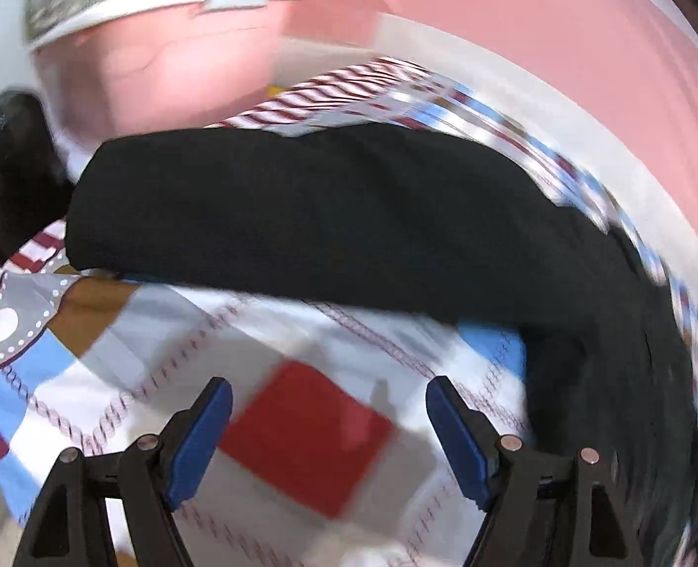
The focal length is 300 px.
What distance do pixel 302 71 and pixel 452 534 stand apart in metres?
1.06

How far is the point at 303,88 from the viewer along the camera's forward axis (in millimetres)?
412

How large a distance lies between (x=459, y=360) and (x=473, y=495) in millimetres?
132

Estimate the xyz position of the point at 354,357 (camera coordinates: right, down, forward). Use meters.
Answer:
(0.003, 0.042, 0.168)

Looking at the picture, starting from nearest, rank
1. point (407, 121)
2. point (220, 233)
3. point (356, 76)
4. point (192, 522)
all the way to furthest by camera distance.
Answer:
point (192, 522) < point (220, 233) < point (407, 121) < point (356, 76)

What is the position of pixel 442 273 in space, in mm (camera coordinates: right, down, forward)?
(58, -6, 182)

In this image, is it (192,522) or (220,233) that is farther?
(220,233)

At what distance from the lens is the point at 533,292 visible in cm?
18.7

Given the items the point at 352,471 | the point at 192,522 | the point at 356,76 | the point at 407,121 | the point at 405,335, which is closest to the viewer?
the point at 192,522

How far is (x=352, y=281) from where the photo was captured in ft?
0.58

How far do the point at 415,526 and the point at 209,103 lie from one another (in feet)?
1.89

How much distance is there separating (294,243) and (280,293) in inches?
1.19

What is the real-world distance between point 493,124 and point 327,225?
532mm

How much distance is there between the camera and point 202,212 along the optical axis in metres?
0.15

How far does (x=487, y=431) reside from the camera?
7.6 cm

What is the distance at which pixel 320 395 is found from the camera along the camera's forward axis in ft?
0.49

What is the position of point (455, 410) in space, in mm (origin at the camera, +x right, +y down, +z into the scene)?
(35, 40, 88)

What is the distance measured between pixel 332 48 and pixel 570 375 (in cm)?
92.7

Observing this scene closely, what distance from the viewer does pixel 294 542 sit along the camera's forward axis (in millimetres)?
101

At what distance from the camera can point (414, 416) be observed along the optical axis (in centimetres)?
15.8

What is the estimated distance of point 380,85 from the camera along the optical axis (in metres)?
0.44

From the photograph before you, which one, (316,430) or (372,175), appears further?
(372,175)

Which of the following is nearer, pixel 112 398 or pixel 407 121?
pixel 112 398
